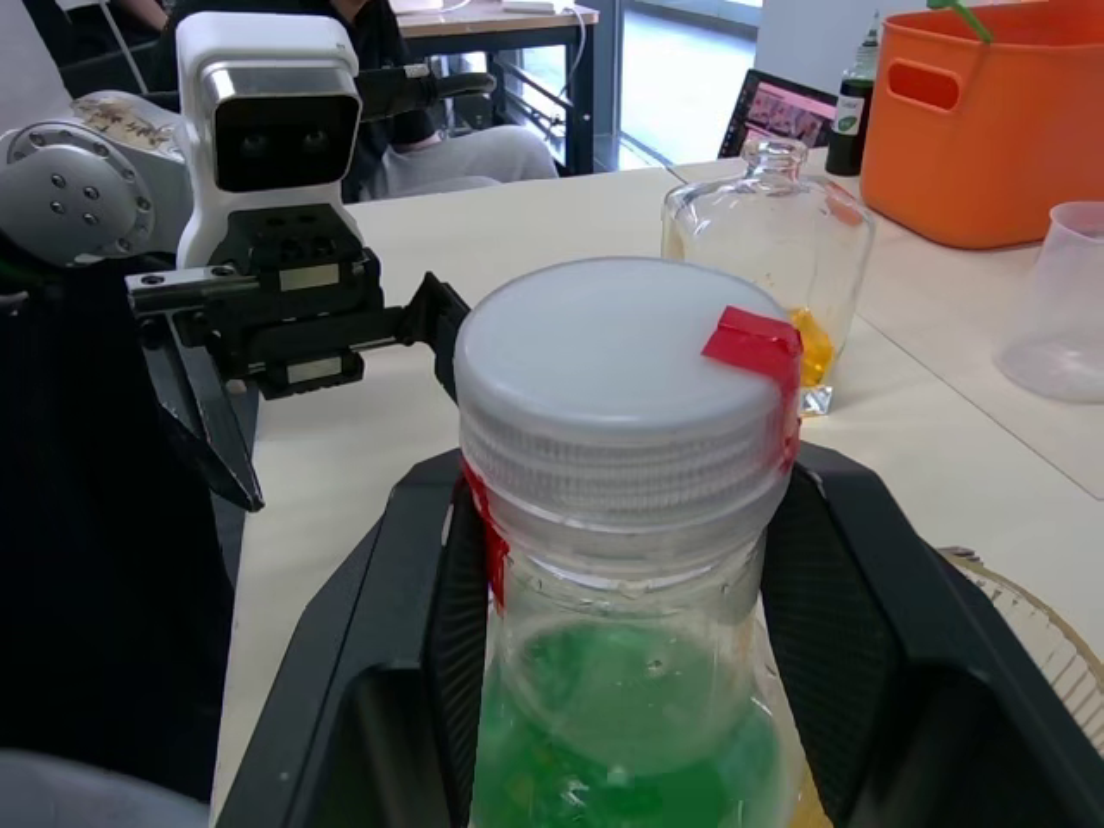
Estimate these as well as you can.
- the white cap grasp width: 3.2 cm
